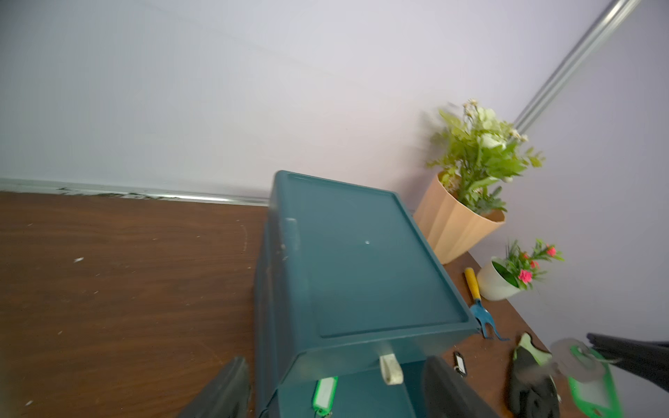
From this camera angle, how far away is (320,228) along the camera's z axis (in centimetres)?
23.7

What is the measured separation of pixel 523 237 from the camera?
2.203 ft

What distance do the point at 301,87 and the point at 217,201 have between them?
0.941ft

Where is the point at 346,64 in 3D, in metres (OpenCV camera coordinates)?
(0.021, -0.284, 0.435)

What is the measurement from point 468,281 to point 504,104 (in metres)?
0.460

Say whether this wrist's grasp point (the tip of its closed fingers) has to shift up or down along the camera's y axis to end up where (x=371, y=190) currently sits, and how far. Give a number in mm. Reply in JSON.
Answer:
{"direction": "up", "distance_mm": 99}

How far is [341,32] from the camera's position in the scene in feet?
1.304

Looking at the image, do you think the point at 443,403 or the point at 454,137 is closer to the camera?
the point at 443,403

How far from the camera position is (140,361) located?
29.3 cm

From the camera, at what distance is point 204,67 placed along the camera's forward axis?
1.216 ft

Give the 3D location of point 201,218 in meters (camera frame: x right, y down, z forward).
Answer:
(-0.268, -0.016, 0.469)

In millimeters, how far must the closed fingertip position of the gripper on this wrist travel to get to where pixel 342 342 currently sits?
78

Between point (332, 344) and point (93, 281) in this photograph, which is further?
point (93, 281)

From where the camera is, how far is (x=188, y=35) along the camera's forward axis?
339mm

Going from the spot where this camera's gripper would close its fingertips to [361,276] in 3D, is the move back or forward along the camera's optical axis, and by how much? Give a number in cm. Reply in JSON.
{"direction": "forward", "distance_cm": 12.2}

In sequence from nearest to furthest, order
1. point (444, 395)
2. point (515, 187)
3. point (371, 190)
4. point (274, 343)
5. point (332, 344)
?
1. point (444, 395)
2. point (332, 344)
3. point (274, 343)
4. point (371, 190)
5. point (515, 187)

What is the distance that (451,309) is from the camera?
0.234 metres

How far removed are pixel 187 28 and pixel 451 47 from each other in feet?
1.561

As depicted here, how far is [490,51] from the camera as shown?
0.510 metres

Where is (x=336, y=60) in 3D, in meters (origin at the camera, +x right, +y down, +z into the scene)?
(0.002, -0.284, 0.426)

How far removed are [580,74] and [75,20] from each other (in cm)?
98.2

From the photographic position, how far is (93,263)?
1.136 feet

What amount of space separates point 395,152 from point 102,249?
62.9 cm

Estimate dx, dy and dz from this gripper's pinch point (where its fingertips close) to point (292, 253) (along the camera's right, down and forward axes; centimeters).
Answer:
(-3.7, -3.0, 10.7)

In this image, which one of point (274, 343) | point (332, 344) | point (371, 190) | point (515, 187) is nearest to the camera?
point (332, 344)

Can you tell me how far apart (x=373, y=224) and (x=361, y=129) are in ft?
1.112

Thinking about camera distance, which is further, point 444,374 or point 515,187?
point 515,187
